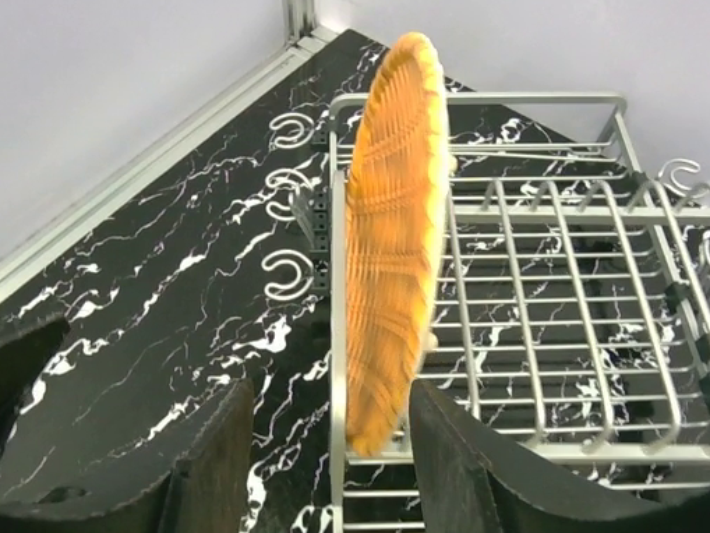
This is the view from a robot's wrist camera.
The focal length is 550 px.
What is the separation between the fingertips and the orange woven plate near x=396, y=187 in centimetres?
12.5 cm

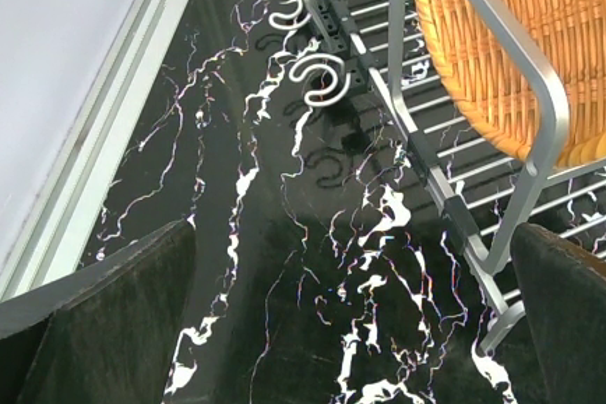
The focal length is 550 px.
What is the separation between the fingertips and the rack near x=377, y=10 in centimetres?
43.7 cm

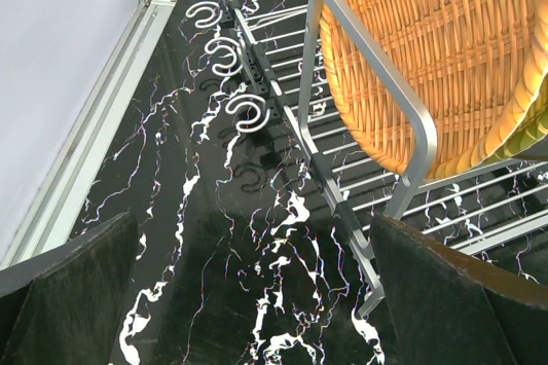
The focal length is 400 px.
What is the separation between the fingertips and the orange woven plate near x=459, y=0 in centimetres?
14.8 cm

